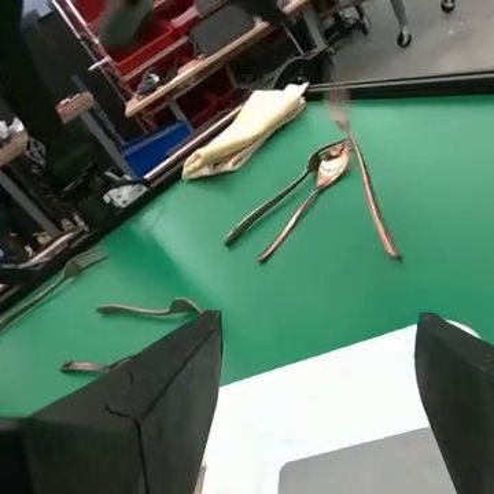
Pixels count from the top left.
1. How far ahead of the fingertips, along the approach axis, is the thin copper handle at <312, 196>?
33.9 cm
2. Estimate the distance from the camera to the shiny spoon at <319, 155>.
48.3 cm
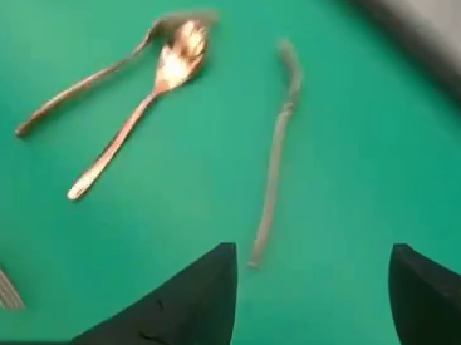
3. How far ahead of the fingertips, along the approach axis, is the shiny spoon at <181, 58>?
24.2 cm
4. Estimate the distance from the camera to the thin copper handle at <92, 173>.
29.8 cm
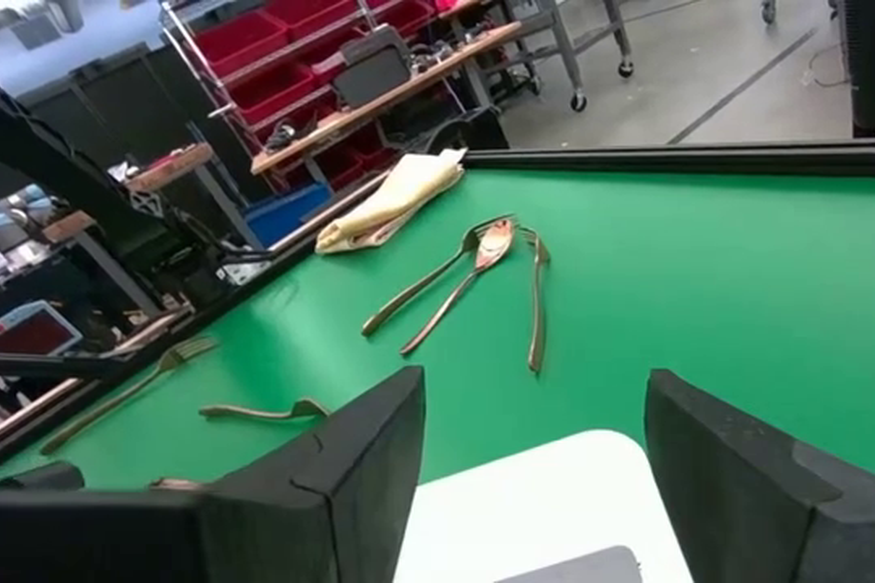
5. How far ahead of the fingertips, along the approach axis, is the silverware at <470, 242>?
38.7 cm
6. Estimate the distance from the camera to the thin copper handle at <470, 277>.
45.4 cm
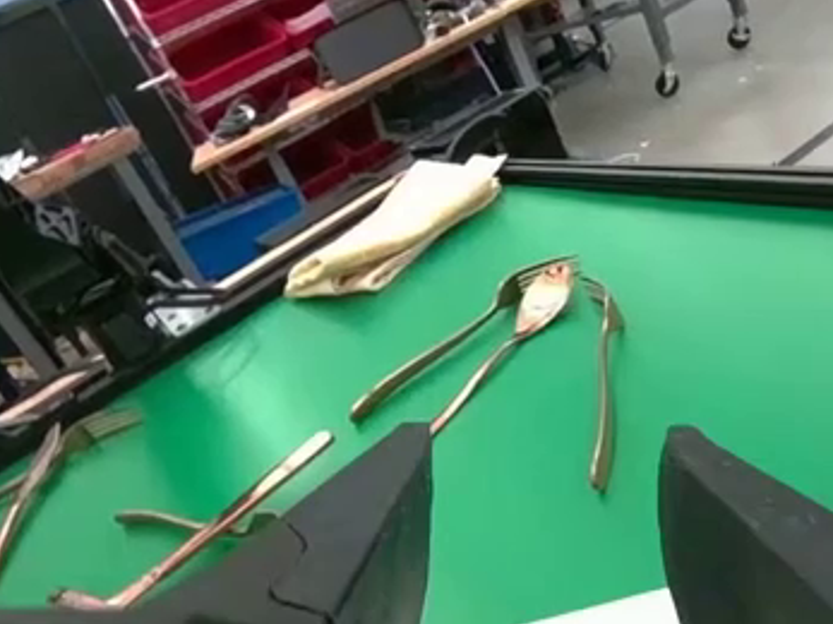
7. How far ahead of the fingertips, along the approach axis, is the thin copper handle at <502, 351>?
33.3 cm
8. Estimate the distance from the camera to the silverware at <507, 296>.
51.4 cm
